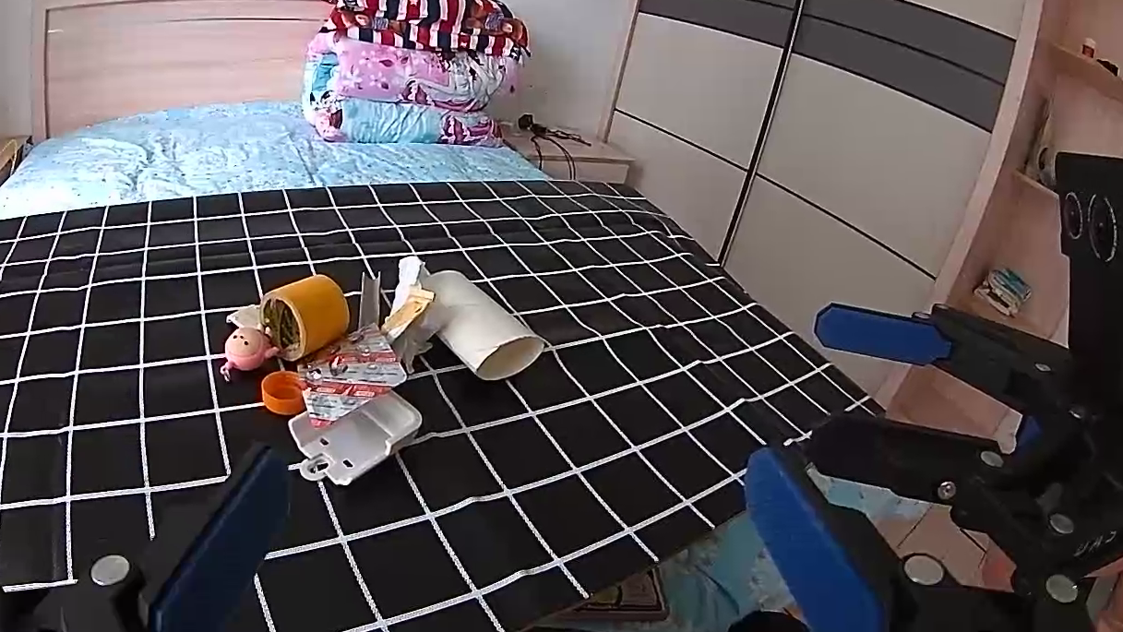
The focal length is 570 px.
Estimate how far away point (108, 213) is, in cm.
44.3
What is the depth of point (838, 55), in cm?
156.5
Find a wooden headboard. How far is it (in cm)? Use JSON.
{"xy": [138, 47], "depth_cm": 144.8}
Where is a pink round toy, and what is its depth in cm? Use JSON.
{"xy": [246, 351], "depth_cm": 32.0}
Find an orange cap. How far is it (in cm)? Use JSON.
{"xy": [282, 388], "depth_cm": 32.1}
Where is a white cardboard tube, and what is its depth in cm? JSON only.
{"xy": [487, 339], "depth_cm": 36.5}
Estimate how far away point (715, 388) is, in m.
0.42
